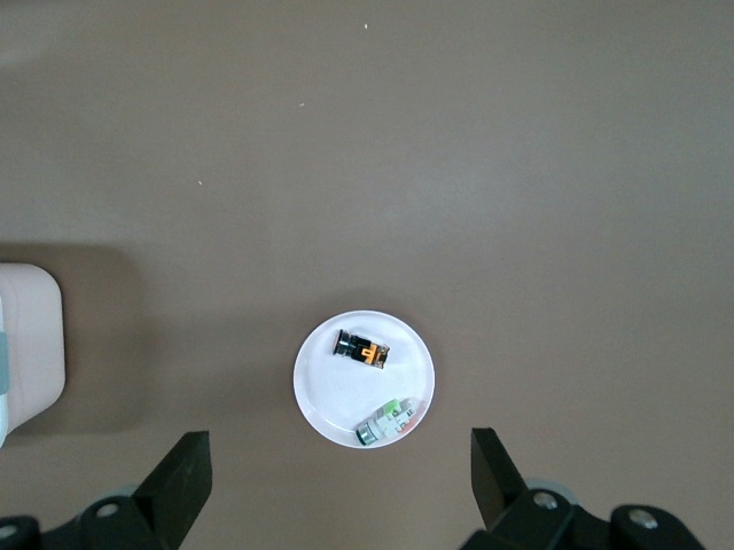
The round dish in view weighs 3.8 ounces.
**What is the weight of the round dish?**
3.8 ounces

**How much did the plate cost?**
Can't tell from the photo.

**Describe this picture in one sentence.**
A round white plate holding two small objects, one black and orange and one white and green, sits on a plain grey-brown surface, with black gripper fingers at the bottom and part of a white rounded object at the left edge.

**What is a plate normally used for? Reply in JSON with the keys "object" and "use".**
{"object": "plate", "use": "holding or serving food"}

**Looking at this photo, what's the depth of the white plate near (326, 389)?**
The depth is 59.4 centimeters.

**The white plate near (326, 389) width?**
Best guess: 18.6 centimeters.

